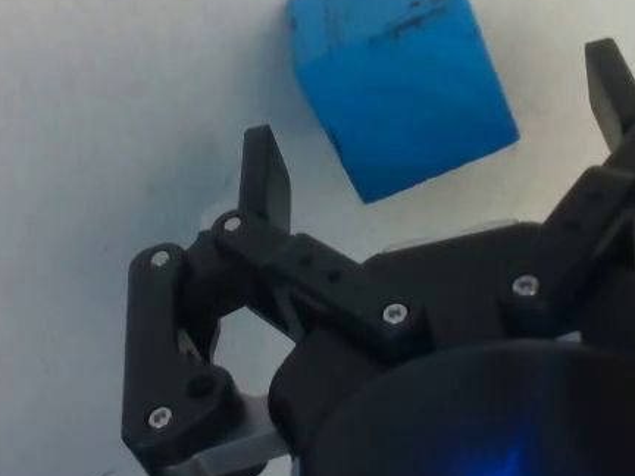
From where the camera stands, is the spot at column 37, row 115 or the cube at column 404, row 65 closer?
the cube at column 404, row 65

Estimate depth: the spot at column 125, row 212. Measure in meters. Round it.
0.32 m

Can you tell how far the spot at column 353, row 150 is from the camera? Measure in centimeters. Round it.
25 cm

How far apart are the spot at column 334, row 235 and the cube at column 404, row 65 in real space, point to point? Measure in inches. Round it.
4 in

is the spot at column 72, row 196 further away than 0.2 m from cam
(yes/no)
yes

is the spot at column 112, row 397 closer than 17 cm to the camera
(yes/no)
no

